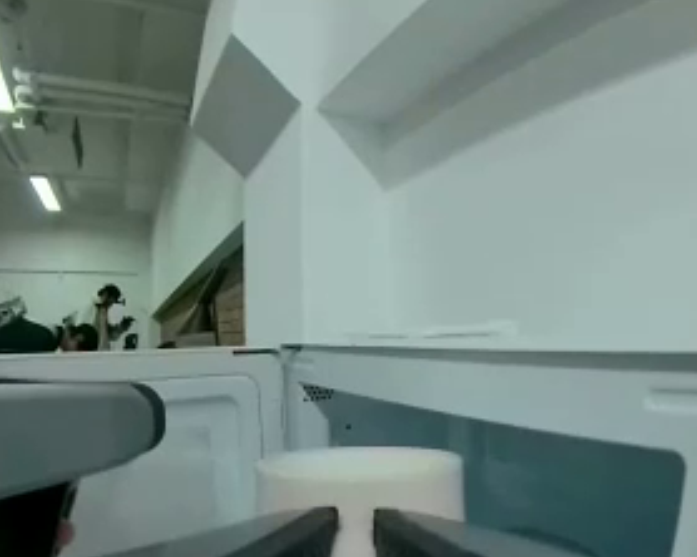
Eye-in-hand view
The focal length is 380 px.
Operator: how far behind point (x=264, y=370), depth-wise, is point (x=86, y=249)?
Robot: Approximately 4.347 metres
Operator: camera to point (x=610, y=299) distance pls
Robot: Approximately 0.410 metres
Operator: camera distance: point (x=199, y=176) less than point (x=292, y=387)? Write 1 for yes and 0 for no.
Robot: 0
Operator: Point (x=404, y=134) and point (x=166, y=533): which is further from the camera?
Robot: Point (x=404, y=134)
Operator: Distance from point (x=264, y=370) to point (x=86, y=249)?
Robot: Approximately 5.601 metres
